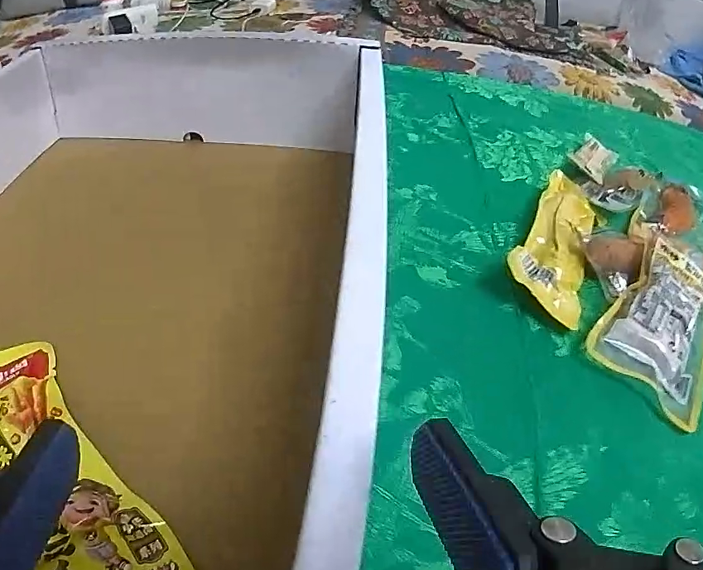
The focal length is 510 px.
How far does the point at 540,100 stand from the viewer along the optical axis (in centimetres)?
58.8

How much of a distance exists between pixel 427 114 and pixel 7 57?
94.2 cm

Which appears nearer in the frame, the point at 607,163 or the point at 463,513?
the point at 463,513

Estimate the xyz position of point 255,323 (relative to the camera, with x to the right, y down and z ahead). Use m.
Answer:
(-0.053, 0.021, 0.282)

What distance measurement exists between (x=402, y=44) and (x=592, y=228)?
69.6cm

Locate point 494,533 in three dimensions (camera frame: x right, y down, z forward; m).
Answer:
(0.026, 0.041, 0.078)

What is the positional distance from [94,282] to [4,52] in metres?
1.000

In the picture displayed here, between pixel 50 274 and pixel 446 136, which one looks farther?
pixel 446 136

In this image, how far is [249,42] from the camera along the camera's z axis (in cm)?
36.8

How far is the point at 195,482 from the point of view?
0.211m

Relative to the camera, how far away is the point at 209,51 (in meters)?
0.372

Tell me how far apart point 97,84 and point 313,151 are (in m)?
0.201

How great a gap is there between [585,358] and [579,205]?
0.460 feet

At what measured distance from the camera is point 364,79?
0.317 meters

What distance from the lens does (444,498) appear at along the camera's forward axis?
0.322 ft

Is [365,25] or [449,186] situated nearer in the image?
[449,186]

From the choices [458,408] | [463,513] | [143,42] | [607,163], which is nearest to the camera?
[463,513]

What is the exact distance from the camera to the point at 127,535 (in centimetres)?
17.8

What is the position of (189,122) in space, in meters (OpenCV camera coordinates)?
(-0.134, -0.141, 0.405)

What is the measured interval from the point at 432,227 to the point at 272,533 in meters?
0.245

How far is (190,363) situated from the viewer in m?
0.257

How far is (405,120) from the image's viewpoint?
497 millimetres

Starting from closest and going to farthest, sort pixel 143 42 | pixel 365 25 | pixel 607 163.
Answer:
pixel 143 42
pixel 607 163
pixel 365 25
